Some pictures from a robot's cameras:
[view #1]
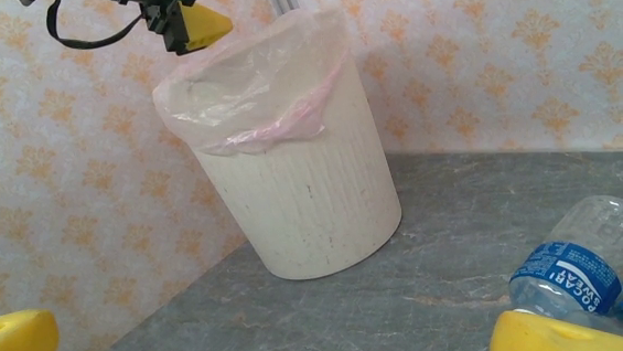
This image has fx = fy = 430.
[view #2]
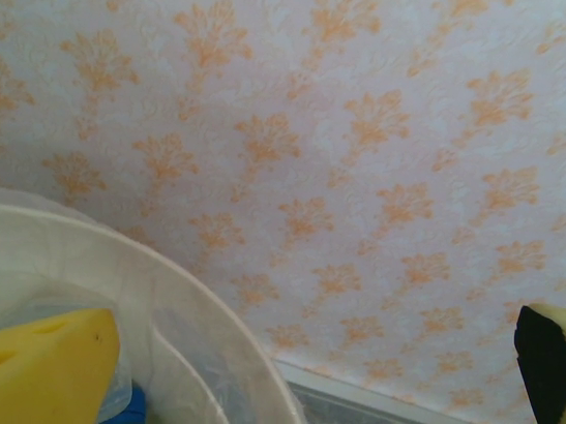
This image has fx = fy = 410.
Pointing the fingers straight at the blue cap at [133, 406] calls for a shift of 10.3 centimeters to the left and 14.8 centimeters down.
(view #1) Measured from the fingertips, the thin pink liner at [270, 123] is 38.0 centimeters away.
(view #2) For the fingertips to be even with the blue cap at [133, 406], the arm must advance 8.0 centimeters.
